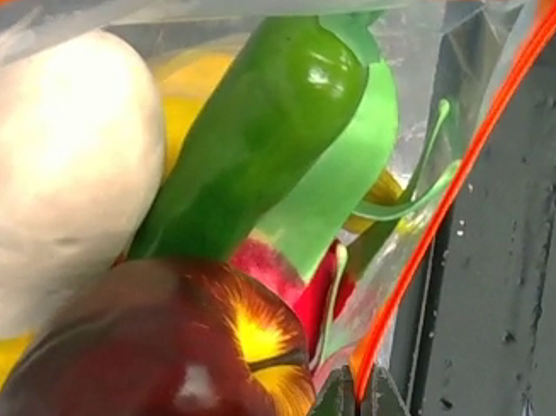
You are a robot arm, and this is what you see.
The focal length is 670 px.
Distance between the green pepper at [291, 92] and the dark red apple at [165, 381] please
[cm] Roughly 7 centimetres.
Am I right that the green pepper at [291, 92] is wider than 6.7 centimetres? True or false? False.
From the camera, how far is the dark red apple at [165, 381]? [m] Roughly 0.14 metres.
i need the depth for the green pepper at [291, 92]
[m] Roughly 0.15 metres.
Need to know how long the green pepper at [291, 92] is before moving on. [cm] Roughly 7 centimetres.
